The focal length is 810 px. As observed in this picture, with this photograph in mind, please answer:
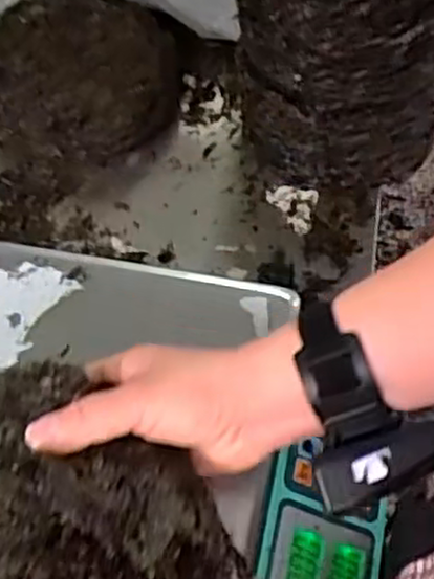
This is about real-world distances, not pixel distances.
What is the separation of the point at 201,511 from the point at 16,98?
562mm

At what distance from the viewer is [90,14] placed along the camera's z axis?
87.3 cm

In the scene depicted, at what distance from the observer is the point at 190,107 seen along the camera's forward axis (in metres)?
0.893

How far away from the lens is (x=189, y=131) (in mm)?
875

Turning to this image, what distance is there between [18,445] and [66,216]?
430 mm

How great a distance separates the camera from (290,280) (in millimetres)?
782

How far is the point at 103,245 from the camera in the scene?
31.98 inches

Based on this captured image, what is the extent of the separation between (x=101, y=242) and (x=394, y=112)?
0.310 meters

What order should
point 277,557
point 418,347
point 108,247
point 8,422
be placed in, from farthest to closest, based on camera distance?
1. point 108,247
2. point 277,557
3. point 8,422
4. point 418,347

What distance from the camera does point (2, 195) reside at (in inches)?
33.02

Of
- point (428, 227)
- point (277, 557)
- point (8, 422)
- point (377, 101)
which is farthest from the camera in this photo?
point (428, 227)

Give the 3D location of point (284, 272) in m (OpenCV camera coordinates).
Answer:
(0.065, -0.016, 0.784)

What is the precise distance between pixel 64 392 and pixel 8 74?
517 mm

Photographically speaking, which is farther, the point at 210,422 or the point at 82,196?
the point at 82,196

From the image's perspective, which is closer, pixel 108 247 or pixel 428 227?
pixel 108 247

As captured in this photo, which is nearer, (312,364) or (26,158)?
(312,364)

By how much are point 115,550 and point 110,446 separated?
0.195ft

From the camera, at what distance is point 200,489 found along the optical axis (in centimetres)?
42.6

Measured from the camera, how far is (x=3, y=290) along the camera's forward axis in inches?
22.38

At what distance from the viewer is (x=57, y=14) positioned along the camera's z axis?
2.895 ft

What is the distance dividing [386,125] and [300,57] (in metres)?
0.114

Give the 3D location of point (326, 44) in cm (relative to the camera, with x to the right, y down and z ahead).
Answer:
(9.2, -20.5, 67.5)

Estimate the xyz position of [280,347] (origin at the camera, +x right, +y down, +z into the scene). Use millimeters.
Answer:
(34, 30, 428)
